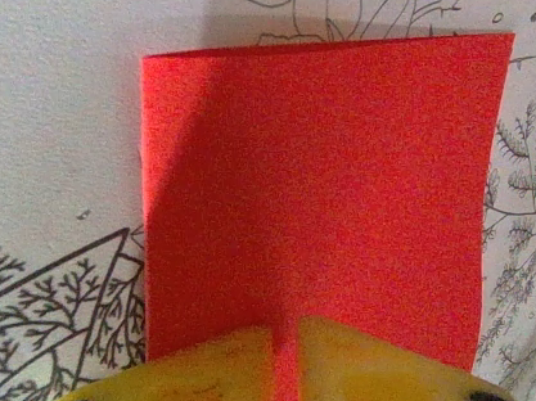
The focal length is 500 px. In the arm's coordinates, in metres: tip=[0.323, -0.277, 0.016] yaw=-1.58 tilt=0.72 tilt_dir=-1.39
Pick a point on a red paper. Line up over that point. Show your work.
Red paper: pixel (314, 176)
Where the gripper would land: (276, 338)
Gap right in the image ≈ 0.008 m
Gap up in the image ≈ 0.031 m
Image right, in the arm's axes = (cos(yaw), sin(yaw)) = (cos(-1.58), sin(-1.58)) = (-0.009, -1.000)
Image up, in the arm's axes = (-sin(yaw), cos(yaw)) = (1.000, -0.009)
Move = gap right × image right + gap up × image up = 0.008 × (-0.009, -1.000) + 0.031 × (1.000, -0.009) = (0.031, -0.008) m
New position = tip + move = (0.323, -0.277) + (0.031, -0.008) = (0.354, -0.285) m
Distance to move = √(0.031² + (-0.008)²) = 0.032 m
Lined up to begin with (within 0.02 m)? 0.032 ≥ 0.02, so no
